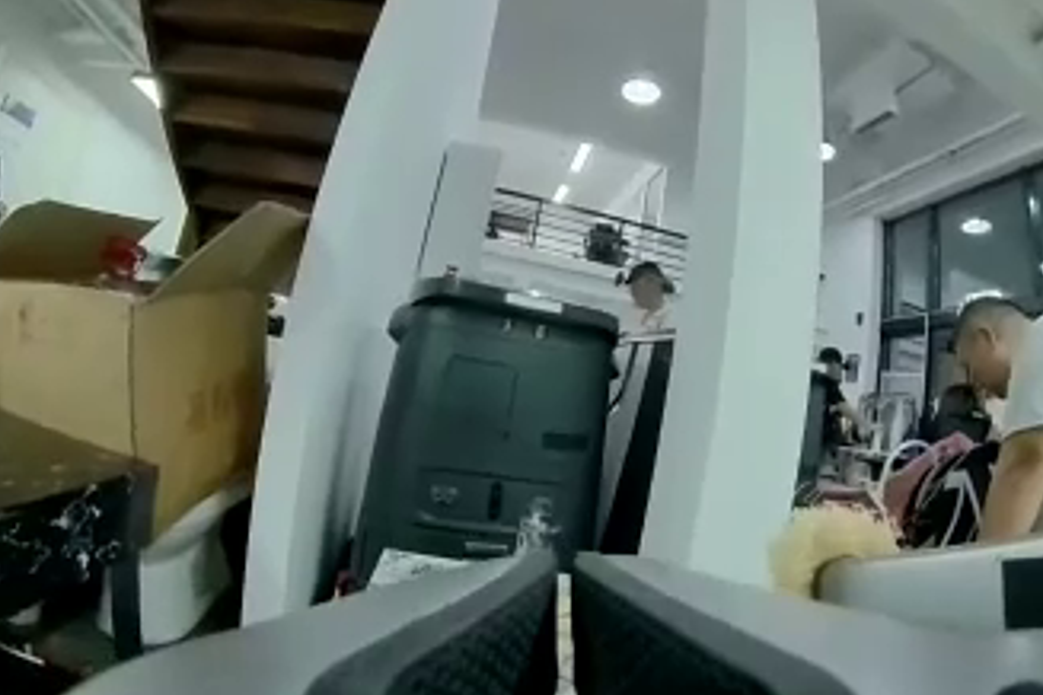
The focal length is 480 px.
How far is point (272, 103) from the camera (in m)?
2.031
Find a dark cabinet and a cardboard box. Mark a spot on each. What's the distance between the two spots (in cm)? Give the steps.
Dark cabinet: at (492, 422), depth ≈ 106.5 cm
Cardboard box: at (122, 345), depth ≈ 64.5 cm
Gap across the image ≈ 61.1 cm
Depth gap = 106.5 - 64.5 = 42.0 cm
Straight-line distance = √(gap across the image² + depth gap²) = √(61.1² + 42.0²) = 74.1 cm
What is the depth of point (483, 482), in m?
1.043
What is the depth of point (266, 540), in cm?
87.7
